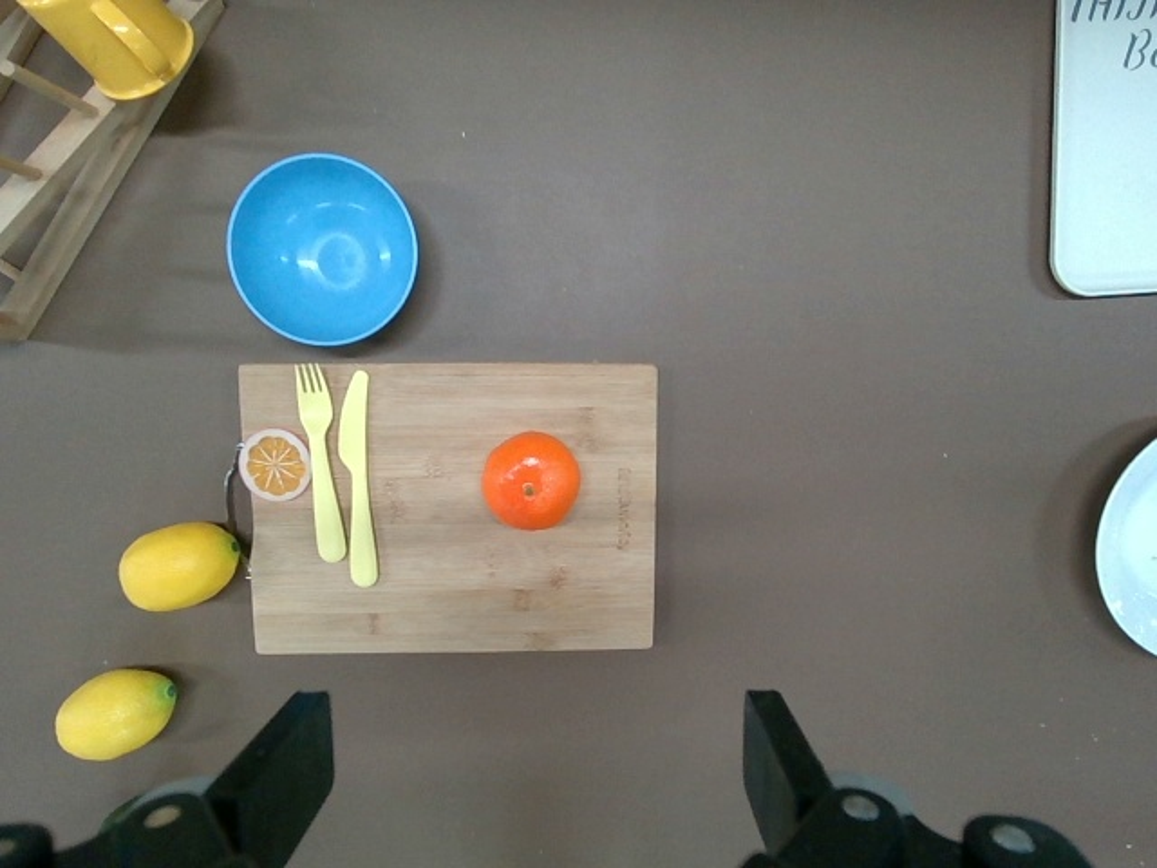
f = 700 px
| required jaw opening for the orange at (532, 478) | 0.071 m |
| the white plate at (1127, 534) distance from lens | 0.598 m |
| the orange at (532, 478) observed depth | 0.511 m |
